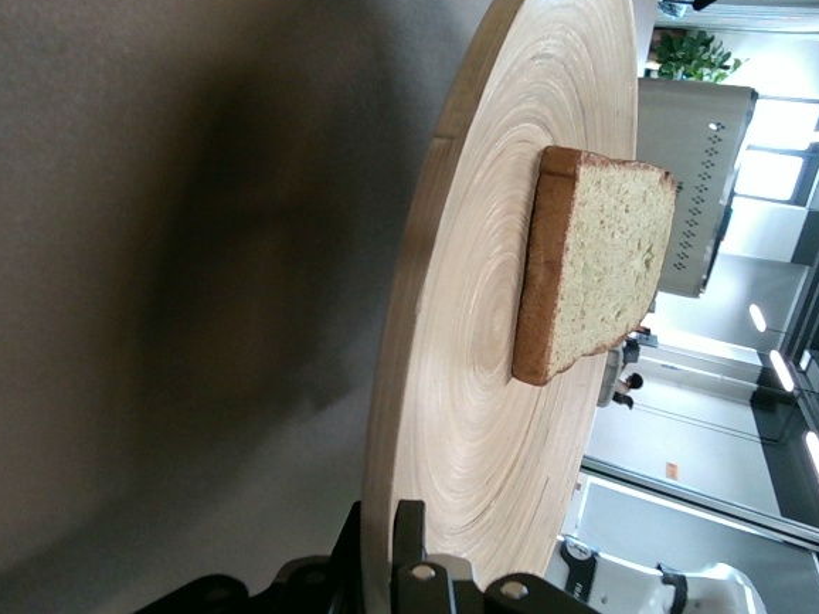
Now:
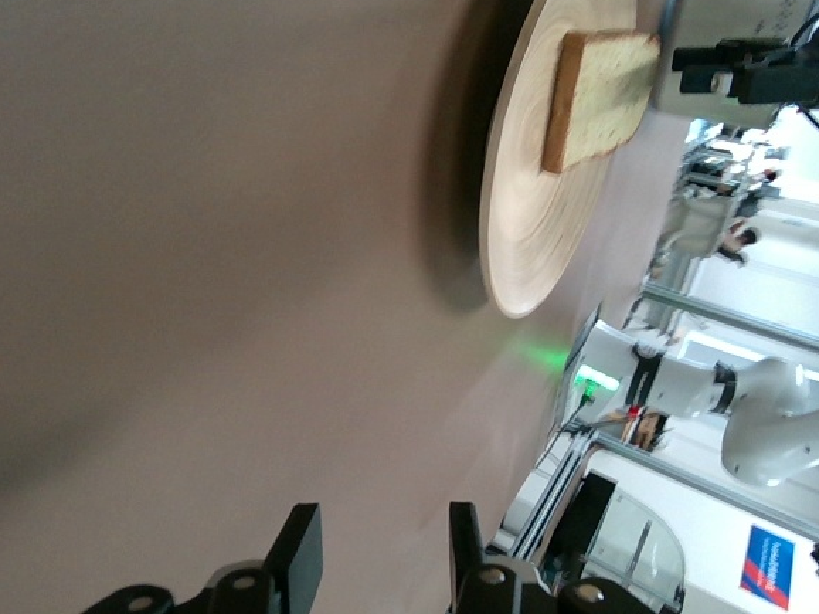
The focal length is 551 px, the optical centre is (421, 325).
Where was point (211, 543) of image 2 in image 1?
out of view
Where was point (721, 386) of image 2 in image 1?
[671, 590]
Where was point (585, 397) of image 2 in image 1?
hidden
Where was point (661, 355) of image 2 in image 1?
[595, 554]
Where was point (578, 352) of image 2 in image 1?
hidden
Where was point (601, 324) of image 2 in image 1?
hidden
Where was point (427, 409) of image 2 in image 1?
out of view
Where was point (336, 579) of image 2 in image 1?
out of view
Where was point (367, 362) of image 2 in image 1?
out of view
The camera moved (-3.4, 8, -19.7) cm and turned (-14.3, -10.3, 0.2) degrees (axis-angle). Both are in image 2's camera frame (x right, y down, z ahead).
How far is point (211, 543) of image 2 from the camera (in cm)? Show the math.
In image 1: out of view, so can't triangulate
Depth ≈ 29.7 cm
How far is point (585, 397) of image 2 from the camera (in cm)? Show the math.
In image 1: hidden, so can't triangulate
Depth ≈ 104.7 cm
